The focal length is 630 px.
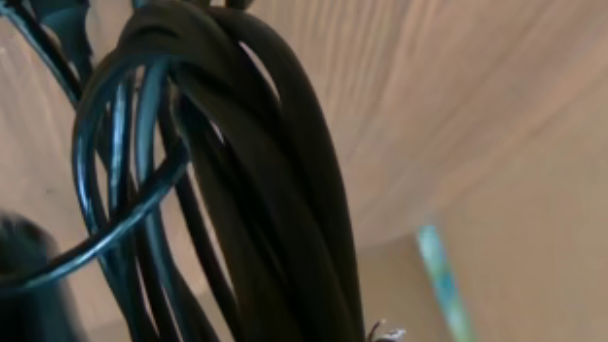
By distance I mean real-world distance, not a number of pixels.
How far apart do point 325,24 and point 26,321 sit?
21.6 cm

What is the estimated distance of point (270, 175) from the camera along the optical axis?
0.074 meters

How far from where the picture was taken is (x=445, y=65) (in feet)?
1.510

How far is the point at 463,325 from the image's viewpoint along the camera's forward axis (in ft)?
3.468

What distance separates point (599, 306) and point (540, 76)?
1.023ft

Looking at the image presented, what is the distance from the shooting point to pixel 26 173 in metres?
0.422

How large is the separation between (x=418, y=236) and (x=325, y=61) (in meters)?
0.772

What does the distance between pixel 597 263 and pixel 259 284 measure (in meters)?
0.707

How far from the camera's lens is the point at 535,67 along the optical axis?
521 millimetres

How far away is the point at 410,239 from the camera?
112.6cm

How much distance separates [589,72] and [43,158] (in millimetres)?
474

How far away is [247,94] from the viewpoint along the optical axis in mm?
79

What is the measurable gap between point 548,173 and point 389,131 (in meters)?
0.275

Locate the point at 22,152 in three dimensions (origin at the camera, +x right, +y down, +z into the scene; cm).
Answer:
(-16.7, -1.2, 39.2)

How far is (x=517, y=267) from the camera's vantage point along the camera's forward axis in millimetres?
842

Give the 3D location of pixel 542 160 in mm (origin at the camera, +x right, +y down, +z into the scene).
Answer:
(284, -13, 729)

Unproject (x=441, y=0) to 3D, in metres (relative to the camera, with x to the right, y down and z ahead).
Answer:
(0.082, -0.101, 0.367)

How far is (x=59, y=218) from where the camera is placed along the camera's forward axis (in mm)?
515
